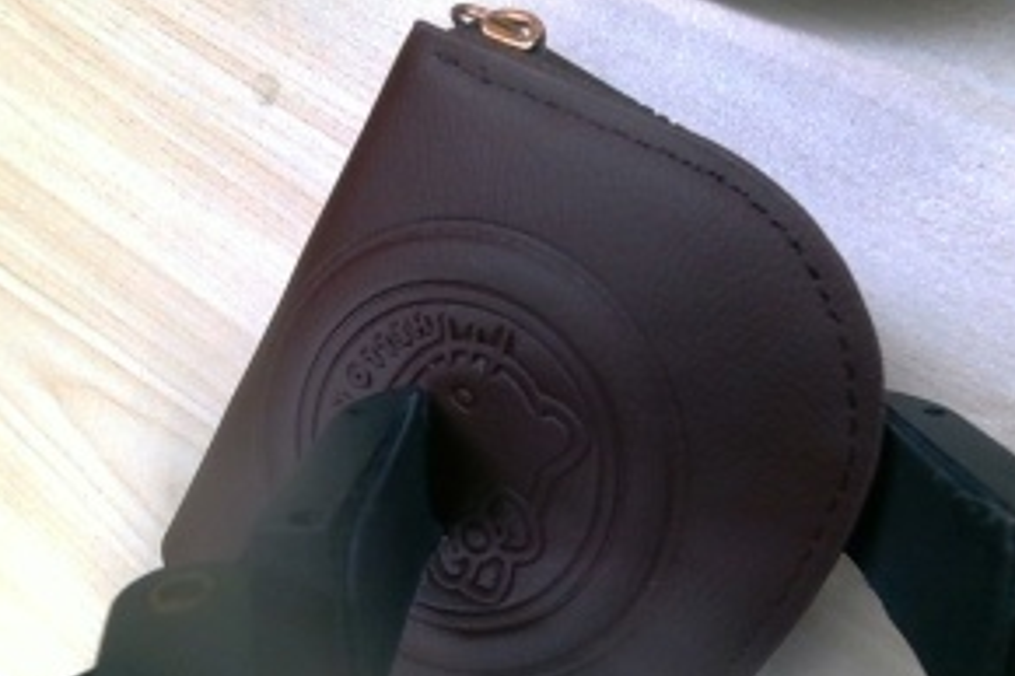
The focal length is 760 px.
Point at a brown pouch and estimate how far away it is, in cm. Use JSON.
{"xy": [561, 267], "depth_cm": 8.5}
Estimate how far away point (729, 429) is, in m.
0.08
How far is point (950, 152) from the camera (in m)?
0.11
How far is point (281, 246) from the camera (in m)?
0.14
